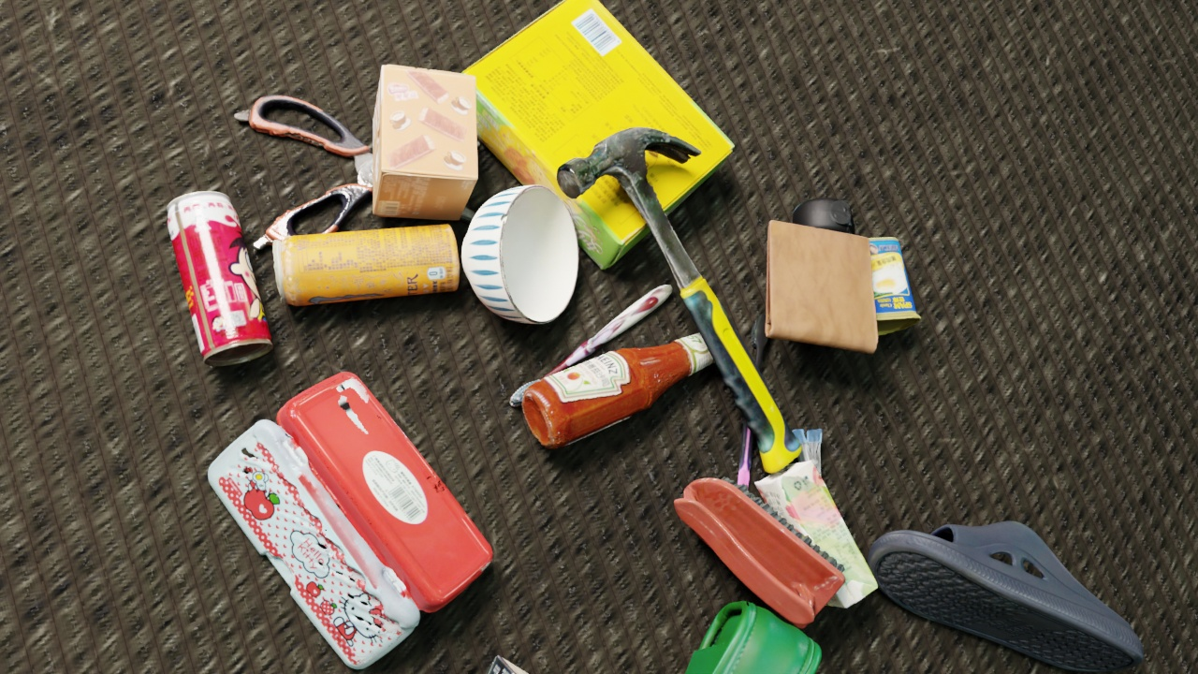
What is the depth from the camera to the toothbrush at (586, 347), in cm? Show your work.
Edge pixels: (510, 404), (671, 286)
Real span parallel to the image plane: about 17.9 cm
Span in the image = sqrt((671 - 510)^2 + (404 - 286)^2) = 200 px
Focal length: about 860 px
Distance = focal length * real span / span in the image = 860 * 17.9 / 200 = 77.0 cm
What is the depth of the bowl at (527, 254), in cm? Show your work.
Edge pixels: (522, 186), (522, 323)
Real span parallel to the image plane: about 11.8 cm
Span in the image = 323 - 186 = 137 px
Distance = focal length * real span / span in the image = 860 * 11.8 / 137 = 74.1 cm
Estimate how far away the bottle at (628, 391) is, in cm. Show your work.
Edge pixels: (526, 423), (706, 345)
Real span parallel to the image plane: about 17.1 cm
Span in the image = sqrt((706 - 526)^2 + (423 - 345)^2) = 196 px
Distance = focal length * real span / span in the image = 860 * 17.1 / 196 = 75.0 cm
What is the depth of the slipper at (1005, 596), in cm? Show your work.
Edge pixels: (869, 548), (1142, 647)
Real span parallel to the image plane: about 25.7 cm
Span in the image = sqrt((1142 - 869)^2 + (647 - 548)^2) = 290 px
Distance = focal length * real span / span in the image = 860 * 25.7 / 290 = 76.2 cm
